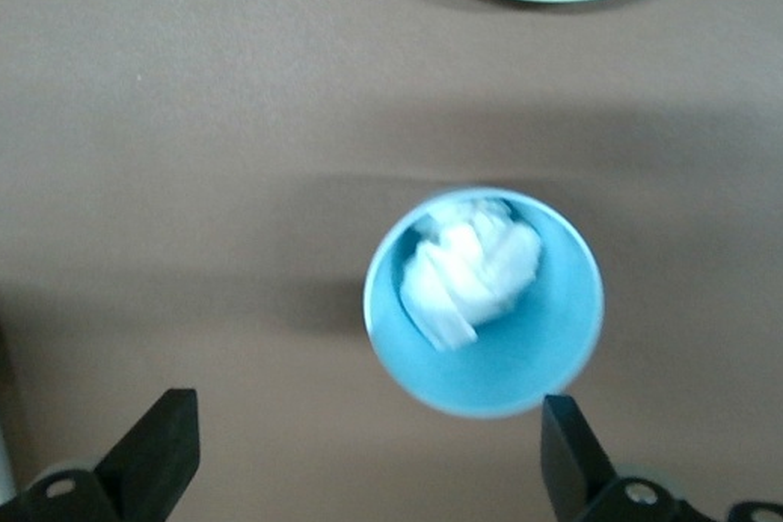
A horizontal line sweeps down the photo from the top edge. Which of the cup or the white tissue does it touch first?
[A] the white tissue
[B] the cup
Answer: [A] the white tissue
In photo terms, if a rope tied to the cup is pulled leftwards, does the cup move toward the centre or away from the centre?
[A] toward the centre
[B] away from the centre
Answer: [A] toward the centre
